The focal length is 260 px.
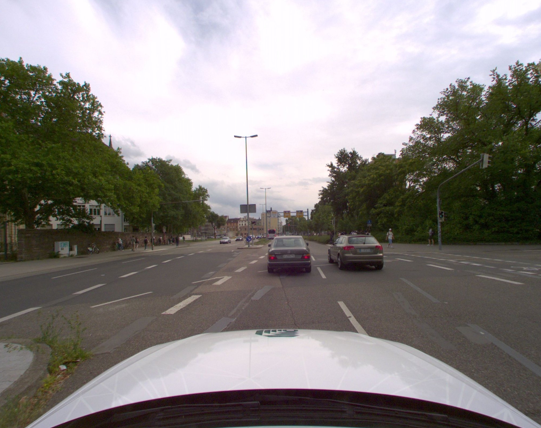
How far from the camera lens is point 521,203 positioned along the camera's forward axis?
73.8ft

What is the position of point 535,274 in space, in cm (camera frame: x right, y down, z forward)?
(908, 206, 871)

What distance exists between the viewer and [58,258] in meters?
20.6

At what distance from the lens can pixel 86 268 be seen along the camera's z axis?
14.1m

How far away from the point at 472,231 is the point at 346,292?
92.7 feet

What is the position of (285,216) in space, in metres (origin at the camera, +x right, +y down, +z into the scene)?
(3.77, 0.65, 66.93)

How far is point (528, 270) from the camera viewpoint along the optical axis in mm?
9610

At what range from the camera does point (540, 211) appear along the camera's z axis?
2267cm

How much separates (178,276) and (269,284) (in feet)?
12.5

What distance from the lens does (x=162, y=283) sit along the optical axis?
8388mm

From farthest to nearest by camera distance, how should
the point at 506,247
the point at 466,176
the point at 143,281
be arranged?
1. the point at 466,176
2. the point at 506,247
3. the point at 143,281

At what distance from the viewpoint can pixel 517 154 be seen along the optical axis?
19.1m

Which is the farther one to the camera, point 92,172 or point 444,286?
point 92,172

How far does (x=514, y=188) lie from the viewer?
24088 mm

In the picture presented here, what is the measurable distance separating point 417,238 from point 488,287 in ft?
73.6

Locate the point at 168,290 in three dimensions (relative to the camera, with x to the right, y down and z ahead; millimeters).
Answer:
(-2801, 2097, 7092)

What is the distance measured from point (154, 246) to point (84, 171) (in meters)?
19.6

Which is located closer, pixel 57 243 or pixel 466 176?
pixel 57 243

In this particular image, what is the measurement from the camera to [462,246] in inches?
890

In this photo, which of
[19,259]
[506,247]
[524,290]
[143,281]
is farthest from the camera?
[506,247]

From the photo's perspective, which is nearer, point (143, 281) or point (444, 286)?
point (444, 286)

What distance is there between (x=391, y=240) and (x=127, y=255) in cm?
2443

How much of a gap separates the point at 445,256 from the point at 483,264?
12.9 feet
